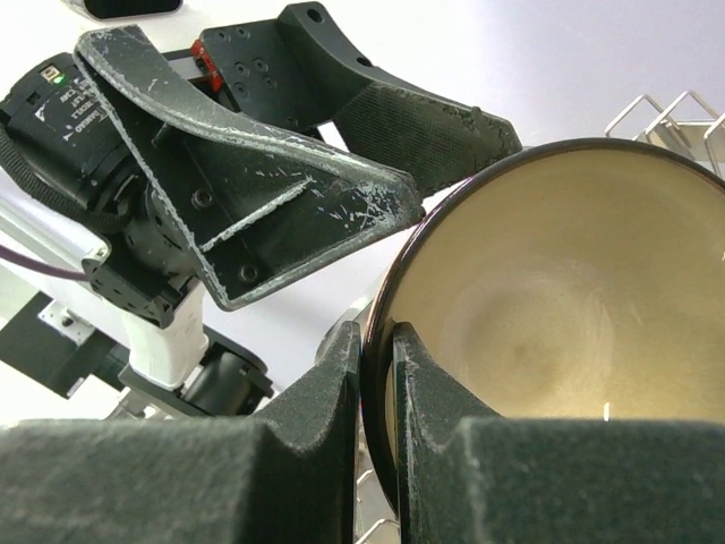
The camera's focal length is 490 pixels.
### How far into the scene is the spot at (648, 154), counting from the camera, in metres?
About 0.154 m from the camera.

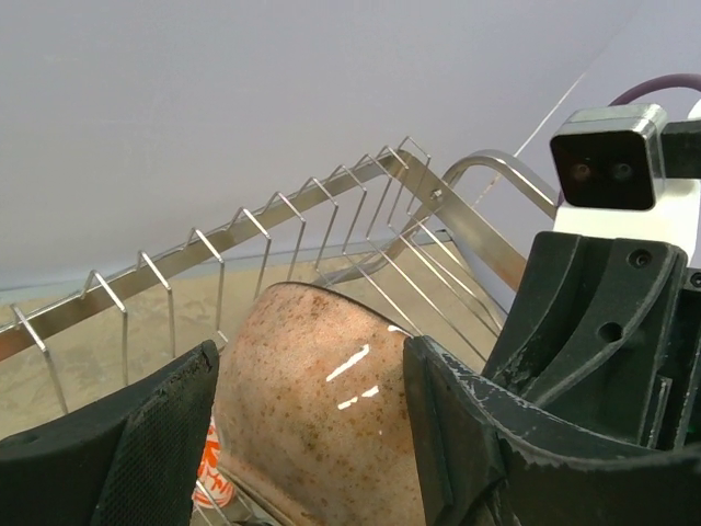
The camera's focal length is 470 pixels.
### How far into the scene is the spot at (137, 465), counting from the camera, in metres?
About 0.087 m from the camera.

